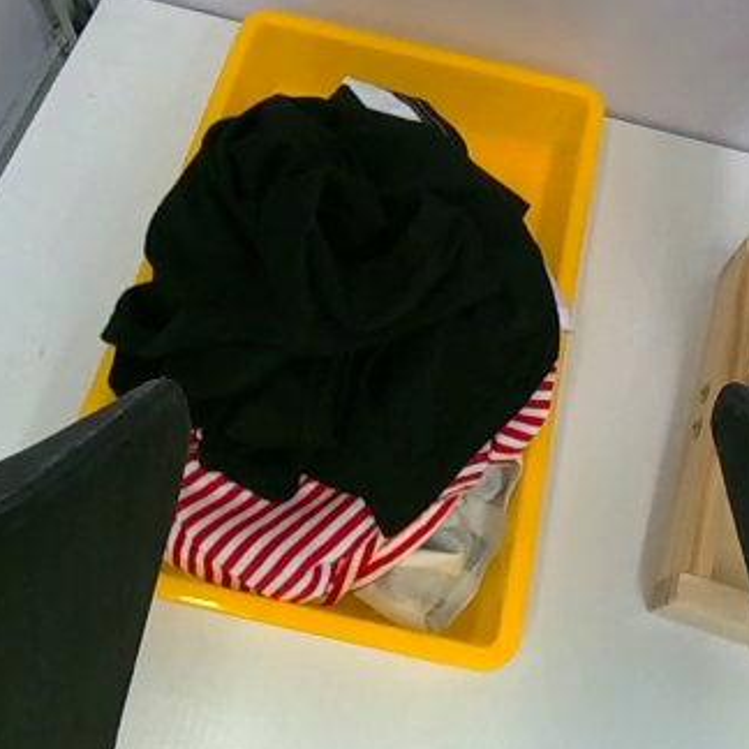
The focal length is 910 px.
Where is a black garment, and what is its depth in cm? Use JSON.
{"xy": [345, 306], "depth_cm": 38.3}
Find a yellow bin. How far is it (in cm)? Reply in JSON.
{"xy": [530, 125], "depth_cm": 63.2}
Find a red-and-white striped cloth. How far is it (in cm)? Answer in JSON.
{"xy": [315, 544], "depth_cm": 41.7}
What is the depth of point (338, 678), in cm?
48.0
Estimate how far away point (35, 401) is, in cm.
52.8
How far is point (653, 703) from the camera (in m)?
0.49
